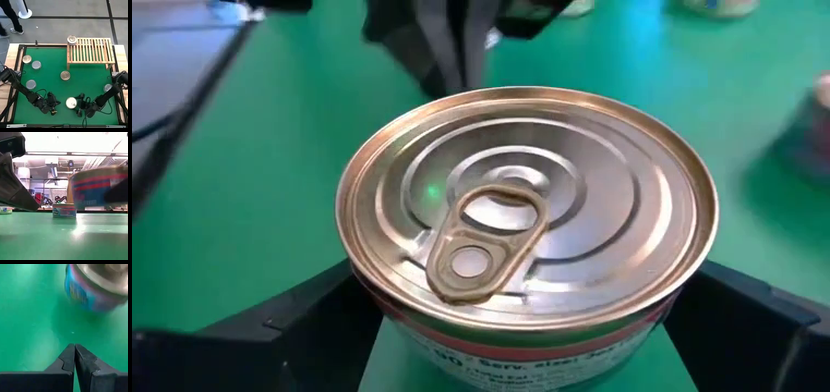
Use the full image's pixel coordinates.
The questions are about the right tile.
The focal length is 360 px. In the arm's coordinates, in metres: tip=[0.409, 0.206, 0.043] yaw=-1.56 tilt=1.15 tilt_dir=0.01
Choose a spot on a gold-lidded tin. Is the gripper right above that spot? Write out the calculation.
Gold-lidded tin: at (527, 219)
Spot straight below the gripper: (520, 256)
Gap right in the image ~ -0.001 m
Gap up in the image ~ -0.009 m (measured in the arm's xy plane; from this camera angle, the point appears above the landing spot)
Image right, in the arm's axes = (cos(yaw), sin(yaw)) = (cos(-1.56), sin(-1.56)) = (0.011, -1.000)
Image up, in the arm's axes = (-sin(yaw), cos(yaw)) = (1.000, 0.011)
Move = gap right * image right + gap up * image up = -0.001 * (0.011, -1.000) + (-0.009) * (1.000, 0.011) = (-0.009, 0.001) m
Target = tip + move = (0.409, 0.206) + (-0.009, 0.001) = (0.400, 0.207) m
Distance to move = sqrt((-0.009)**2 + 0.001**2) = 0.009 m
Lined up (within 0.02 m)? 0.009 < 0.02, so yes
